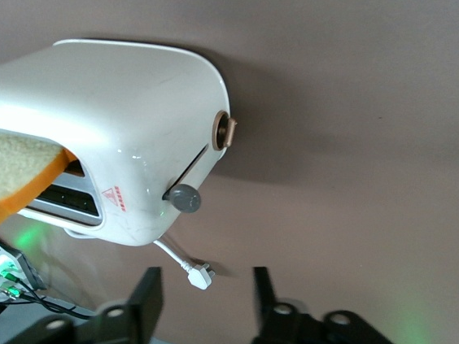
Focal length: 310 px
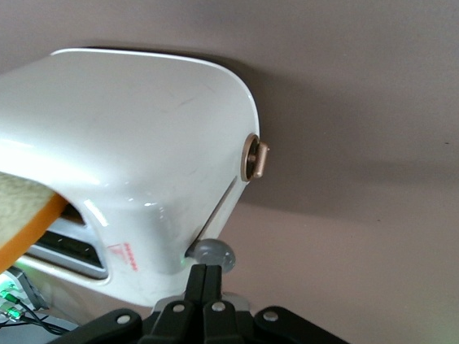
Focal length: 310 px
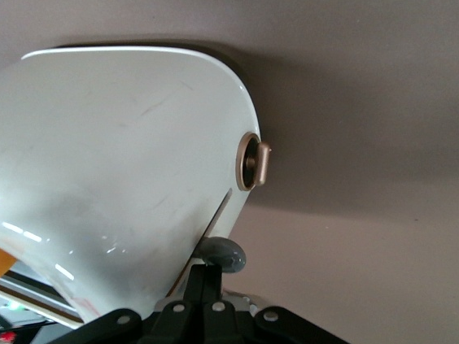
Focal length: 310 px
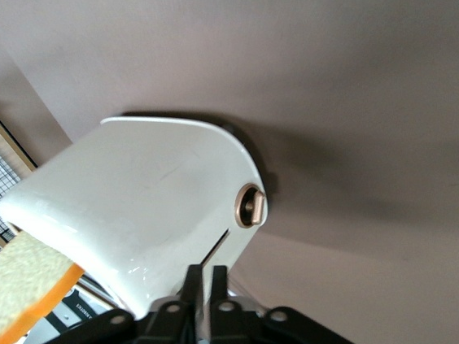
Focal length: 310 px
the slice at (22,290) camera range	0.244 m
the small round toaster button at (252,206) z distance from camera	0.273 m
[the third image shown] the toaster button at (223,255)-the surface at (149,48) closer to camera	the toaster button at (223,255)
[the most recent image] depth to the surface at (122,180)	0.244 m
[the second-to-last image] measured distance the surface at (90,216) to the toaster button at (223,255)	0.064 m
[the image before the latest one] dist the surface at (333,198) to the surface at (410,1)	0.152 m
